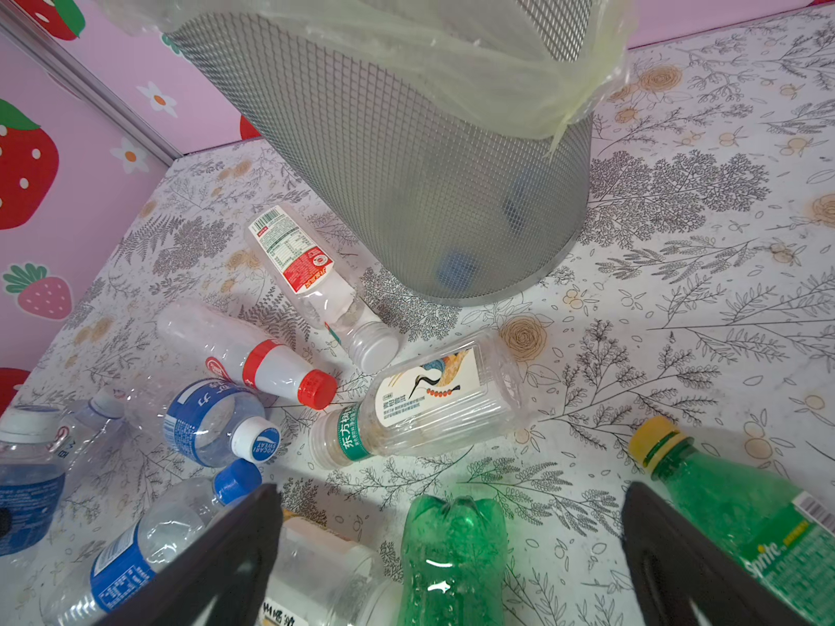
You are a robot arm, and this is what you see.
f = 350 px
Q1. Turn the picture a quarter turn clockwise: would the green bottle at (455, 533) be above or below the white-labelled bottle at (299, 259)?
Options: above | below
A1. below

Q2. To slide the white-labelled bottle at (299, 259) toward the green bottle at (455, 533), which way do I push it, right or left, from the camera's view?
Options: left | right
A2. right

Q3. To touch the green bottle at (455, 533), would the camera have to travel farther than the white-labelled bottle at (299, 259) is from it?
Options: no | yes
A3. no

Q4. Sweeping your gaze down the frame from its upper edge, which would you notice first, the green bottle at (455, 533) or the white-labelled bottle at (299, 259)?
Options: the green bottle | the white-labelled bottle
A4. the white-labelled bottle

